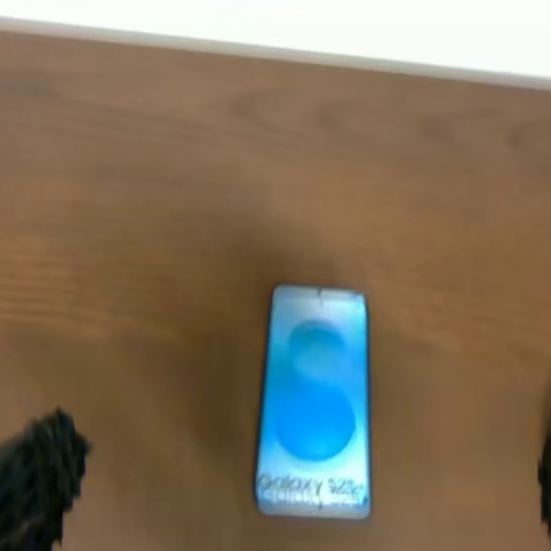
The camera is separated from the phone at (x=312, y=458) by 12.8in.
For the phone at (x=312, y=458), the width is 2.8in.
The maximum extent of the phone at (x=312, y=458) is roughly 6.3in.
